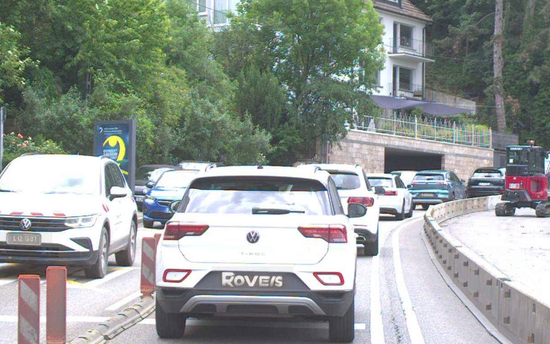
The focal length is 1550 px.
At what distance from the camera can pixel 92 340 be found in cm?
1309

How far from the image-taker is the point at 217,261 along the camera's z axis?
1276 cm

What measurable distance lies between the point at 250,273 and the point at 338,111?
203 feet

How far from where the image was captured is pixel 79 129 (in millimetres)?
47448

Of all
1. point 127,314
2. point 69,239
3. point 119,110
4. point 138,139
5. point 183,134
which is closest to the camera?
point 127,314

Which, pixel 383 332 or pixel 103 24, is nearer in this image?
pixel 383 332

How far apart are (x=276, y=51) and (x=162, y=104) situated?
2261 cm

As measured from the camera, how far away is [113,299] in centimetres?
1799

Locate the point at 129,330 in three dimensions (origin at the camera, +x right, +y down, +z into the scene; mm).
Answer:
(-1341, 1448, 14281)

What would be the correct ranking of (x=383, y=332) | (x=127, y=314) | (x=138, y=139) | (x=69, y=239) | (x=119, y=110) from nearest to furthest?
1. (x=383, y=332)
2. (x=127, y=314)
3. (x=69, y=239)
4. (x=138, y=139)
5. (x=119, y=110)

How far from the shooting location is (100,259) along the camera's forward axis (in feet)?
67.7

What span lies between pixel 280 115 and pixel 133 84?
55.5 ft

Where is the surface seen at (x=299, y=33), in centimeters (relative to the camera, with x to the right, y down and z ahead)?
(114, -654, 7367)

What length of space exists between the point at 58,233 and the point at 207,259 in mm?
8063

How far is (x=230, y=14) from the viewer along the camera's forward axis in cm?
7788

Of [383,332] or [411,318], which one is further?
[411,318]

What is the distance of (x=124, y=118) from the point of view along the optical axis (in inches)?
1893

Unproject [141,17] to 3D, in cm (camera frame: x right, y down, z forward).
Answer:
(-443, -510, 5171)

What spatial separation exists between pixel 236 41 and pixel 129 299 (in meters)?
61.2

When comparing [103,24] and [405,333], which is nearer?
[405,333]

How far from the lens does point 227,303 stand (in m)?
12.7

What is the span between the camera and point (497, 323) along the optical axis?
621 inches

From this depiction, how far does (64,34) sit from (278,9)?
25.6 m
